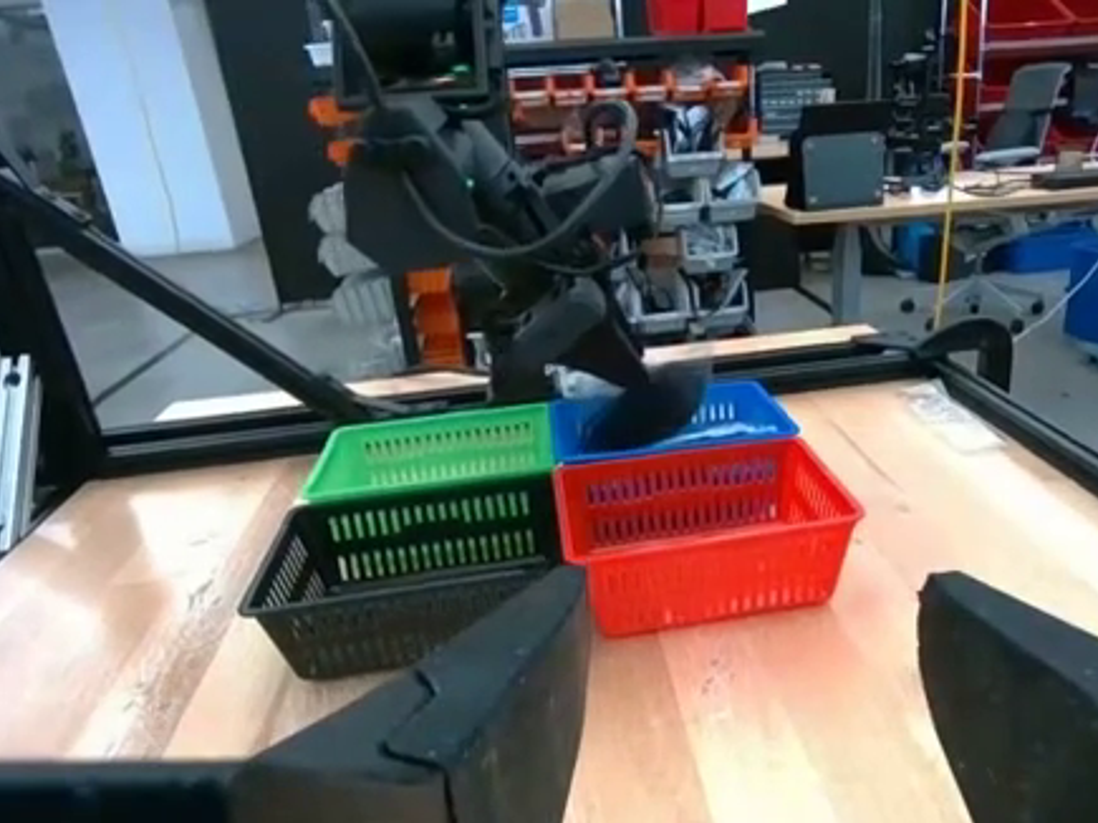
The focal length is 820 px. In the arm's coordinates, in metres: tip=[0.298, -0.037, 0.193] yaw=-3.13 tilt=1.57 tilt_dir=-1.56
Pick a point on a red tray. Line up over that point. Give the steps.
Red tray: pixel (697, 551)
Going straight down, the gripper lands: below the image
Offset right in the image ≈ -0.009 m
Offset up in the image ≈ 0.258 m
Image right, in the arm's axes = (cos(yaw), sin(yaw)) = (cos(-3.13), sin(-3.13)) = (-1.000, -0.012)
Image up, in the arm's axes = (-sin(yaw), cos(yaw)) = (0.012, -1.000)
Move = offset right × image right + offset up × image up = -0.009 × (-1.000, -0.012) + 0.258 × (0.012, -1.000) = (0.012, -0.258) m
Goal = tip + move = (0.298, -0.037) + (0.012, -0.258) = (0.310, -0.295) m
Length of the move = √(0.012² + (-0.258)²) = 0.258 m
Lined up before the move (within 0.02 m)? 0.258 ≥ 0.02, so no
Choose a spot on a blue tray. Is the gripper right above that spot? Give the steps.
Blue tray: pixel (753, 407)
Going straight down, the gripper lands: below the image
Offset right in the image ≈ 0.035 m
Offset up in the image ≈ 0.431 m
Image right, in the arm's axes = (cos(yaw), sin(yaw)) = (cos(-3.13), sin(-3.13)) = (-1.000, -0.012)
Image up, in the arm's axes = (-sin(yaw), cos(yaw)) = (0.012, -1.000)
Move = offset right × image right + offset up × image up = 0.035 × (-1.000, -0.012) + 0.431 × (0.012, -1.000) = (-0.030, -0.431) m
Goal = tip + move = (0.298, -0.037) + (-0.030, -0.431) = (0.268, -0.468) m
Length of the move = √((-0.030)² + (-0.431)²) = 0.432 m
Lined up (within 0.02 m)? 0.432 ≥ 0.02, so no
